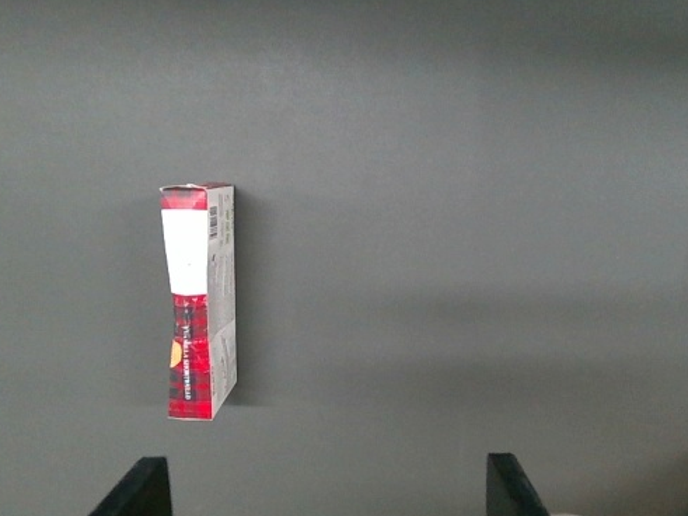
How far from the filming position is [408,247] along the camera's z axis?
54.3cm

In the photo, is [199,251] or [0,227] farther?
[0,227]

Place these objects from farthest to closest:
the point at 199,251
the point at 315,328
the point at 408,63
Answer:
the point at 315,328 → the point at 408,63 → the point at 199,251

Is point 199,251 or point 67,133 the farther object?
point 67,133

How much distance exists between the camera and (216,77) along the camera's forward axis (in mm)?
524

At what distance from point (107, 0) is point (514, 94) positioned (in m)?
0.388

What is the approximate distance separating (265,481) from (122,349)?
208 millimetres

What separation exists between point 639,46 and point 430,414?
0.412 metres

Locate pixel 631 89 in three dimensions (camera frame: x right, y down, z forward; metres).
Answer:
(0.273, -0.161, 0.513)

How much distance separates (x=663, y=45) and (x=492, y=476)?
525 mm

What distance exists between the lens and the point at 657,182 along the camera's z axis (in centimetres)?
52.6

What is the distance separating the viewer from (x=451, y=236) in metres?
0.540

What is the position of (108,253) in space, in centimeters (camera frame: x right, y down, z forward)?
(-23.5, -0.4, 55.2)

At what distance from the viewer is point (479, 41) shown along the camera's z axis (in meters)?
0.511

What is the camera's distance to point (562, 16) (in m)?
0.505

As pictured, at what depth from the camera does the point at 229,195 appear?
1.697 feet

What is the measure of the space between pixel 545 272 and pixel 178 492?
1.523 feet

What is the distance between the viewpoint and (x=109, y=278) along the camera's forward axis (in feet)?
1.825

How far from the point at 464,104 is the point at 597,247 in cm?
19.5

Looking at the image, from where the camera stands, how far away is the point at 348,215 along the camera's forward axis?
1.777 feet

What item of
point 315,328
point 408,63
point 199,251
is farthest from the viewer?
point 315,328

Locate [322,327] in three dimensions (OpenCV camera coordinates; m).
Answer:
(-0.021, 0.072, 0.558)
